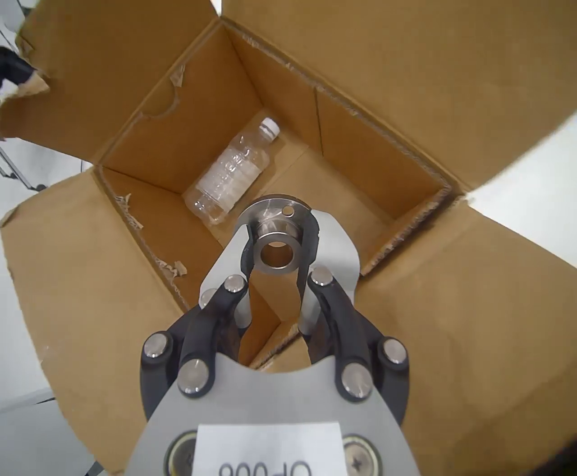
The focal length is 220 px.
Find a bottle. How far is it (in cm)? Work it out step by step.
Location: (233, 172)
Edges: (196, 214), (277, 125)
Apparent size = sqrt((277 - 196)^2 + (214 - 125)^2) = 120 px
Physical size ≈ 18.4 cm
Distance from the camera = focal length * physical size / apparent size = 220 * 18.4 / 120 = 33.7 cm
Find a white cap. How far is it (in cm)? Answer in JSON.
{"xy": [269, 126], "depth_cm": 31.9}
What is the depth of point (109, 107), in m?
0.217
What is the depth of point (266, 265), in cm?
12.9
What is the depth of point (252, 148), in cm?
32.0
